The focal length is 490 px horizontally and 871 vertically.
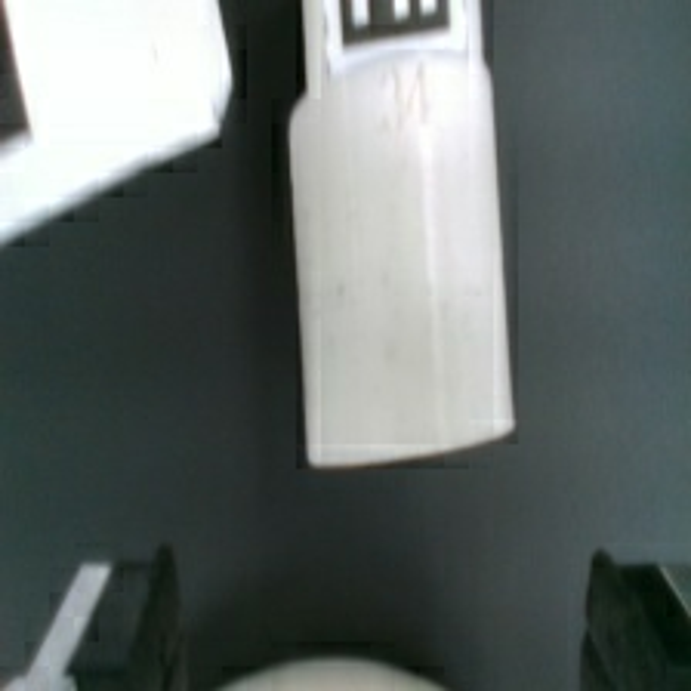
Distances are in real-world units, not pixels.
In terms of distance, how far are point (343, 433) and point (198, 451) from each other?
0.056m

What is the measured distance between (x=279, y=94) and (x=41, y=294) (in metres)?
0.066

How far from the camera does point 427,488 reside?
0.133m

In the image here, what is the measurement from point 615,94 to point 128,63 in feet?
0.406

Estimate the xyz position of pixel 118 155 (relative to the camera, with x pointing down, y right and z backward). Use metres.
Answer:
(-0.026, -0.057, -0.121)

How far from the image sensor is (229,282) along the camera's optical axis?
0.412 ft

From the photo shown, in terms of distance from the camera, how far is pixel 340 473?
0.131 meters

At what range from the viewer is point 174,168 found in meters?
0.122

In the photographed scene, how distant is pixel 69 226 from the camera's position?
0.122 metres

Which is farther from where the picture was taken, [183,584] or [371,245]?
[183,584]

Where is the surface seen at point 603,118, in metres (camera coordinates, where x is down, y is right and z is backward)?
(-0.033, 0.066, -0.128)

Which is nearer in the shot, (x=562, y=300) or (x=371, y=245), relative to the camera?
(x=371, y=245)

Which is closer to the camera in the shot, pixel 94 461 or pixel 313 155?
pixel 313 155

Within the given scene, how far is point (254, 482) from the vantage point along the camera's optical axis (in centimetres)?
13.0

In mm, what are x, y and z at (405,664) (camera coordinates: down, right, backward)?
(51, 15, -135)

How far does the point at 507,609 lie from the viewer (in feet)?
0.445

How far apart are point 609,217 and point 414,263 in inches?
2.96

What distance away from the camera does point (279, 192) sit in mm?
125

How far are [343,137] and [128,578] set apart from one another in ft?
0.175

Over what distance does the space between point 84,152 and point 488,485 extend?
0.115m

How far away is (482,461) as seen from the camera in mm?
133
